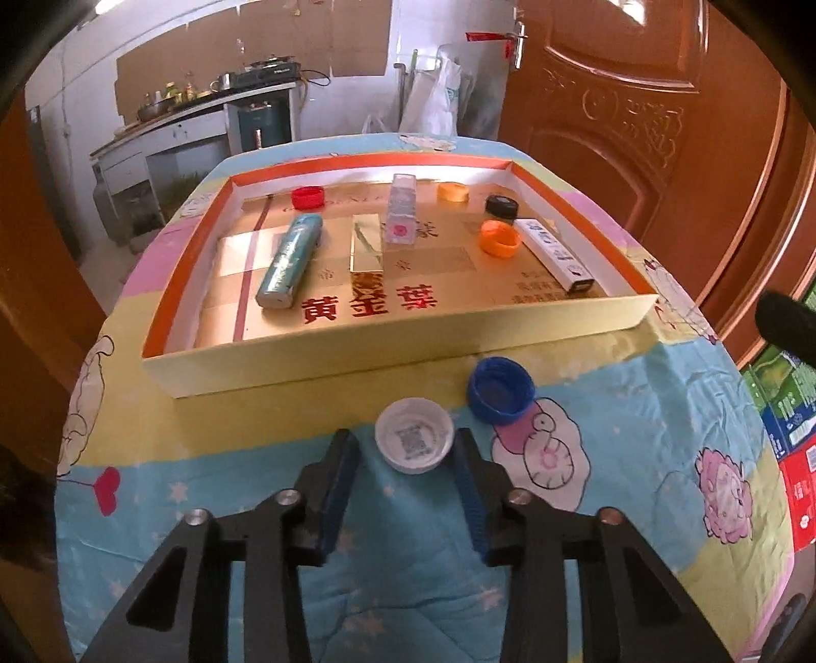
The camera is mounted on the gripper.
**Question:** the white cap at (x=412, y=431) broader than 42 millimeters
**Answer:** no

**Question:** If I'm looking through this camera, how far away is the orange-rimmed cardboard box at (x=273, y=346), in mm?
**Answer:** 118 millimeters

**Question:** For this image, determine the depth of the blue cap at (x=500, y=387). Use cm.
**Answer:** 13.8 centimeters

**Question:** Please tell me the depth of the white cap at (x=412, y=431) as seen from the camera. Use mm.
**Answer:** 119 millimeters

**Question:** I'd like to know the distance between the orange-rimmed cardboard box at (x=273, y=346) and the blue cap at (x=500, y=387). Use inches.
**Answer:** 3.9 inches

